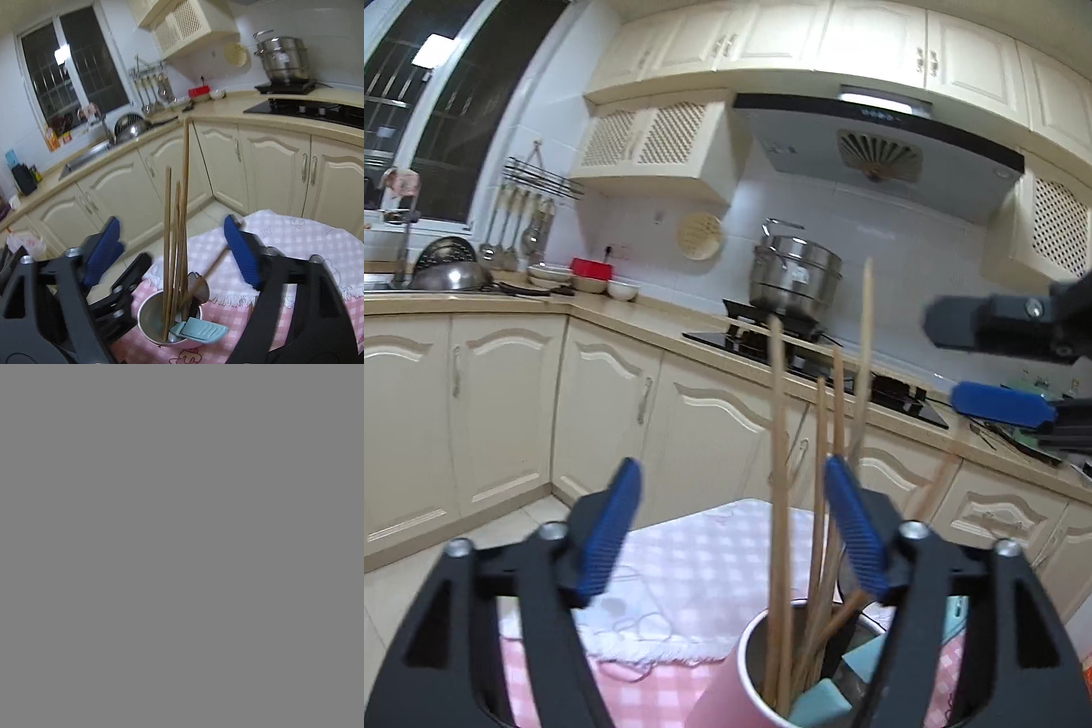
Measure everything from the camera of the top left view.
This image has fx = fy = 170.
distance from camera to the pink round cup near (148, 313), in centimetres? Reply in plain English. The estimated depth of the pink round cup near (148, 313) from the camera is 17.9 cm.
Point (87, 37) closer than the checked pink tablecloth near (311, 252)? no
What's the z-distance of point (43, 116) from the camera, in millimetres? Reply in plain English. Measured from the camera, point (43, 116) is 1086 mm away.
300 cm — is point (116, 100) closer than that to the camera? yes
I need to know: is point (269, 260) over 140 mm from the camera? no
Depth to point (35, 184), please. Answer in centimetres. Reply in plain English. The estimated depth of point (35, 184) from the camera is 95.1 cm.
